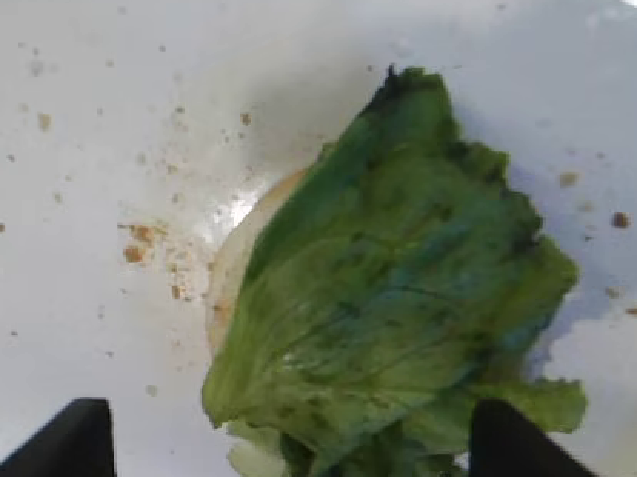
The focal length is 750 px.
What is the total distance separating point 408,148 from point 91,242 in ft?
0.331

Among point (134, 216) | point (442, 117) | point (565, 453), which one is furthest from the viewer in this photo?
point (134, 216)

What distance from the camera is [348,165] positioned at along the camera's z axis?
0.162m

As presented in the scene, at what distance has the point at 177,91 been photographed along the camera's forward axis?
198mm

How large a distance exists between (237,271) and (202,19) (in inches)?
2.56

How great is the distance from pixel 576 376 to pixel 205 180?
0.370 feet

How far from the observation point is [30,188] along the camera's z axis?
211mm

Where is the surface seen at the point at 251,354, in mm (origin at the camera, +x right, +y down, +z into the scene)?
(-15, 27, 170)

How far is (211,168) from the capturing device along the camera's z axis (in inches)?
7.95

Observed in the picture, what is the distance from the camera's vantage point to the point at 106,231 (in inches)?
8.32

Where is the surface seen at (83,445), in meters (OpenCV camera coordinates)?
(-0.032, 0.028, 0.101)

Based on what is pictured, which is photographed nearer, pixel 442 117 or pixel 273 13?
pixel 442 117

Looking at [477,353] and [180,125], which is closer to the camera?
[477,353]

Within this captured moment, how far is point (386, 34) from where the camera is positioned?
0.187 m

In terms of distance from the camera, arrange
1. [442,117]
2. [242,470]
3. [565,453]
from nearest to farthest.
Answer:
[565,453] → [442,117] → [242,470]

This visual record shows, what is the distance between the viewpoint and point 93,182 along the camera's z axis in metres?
0.208

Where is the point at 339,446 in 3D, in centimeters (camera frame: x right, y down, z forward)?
(0.4, 4.5, 16.2)

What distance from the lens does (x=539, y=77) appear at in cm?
18.5

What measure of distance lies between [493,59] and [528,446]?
0.368 ft

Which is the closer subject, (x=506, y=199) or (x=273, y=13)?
(x=506, y=199)

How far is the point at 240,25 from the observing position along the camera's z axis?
191 mm

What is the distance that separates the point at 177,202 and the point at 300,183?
0.174 feet
